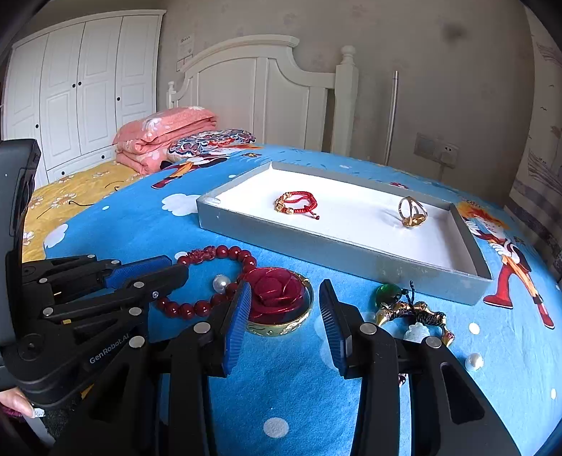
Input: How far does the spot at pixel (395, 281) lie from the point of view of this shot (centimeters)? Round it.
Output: Estimated at 16 cm.
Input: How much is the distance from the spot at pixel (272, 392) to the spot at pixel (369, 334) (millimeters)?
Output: About 67 mm.
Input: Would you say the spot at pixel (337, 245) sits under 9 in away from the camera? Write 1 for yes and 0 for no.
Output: 1
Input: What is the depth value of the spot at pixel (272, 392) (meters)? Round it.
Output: The depth is 0.09 m.
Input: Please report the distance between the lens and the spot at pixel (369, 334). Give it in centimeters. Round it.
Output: Roughly 7 cm.
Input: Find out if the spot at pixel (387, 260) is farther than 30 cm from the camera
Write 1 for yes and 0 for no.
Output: 0
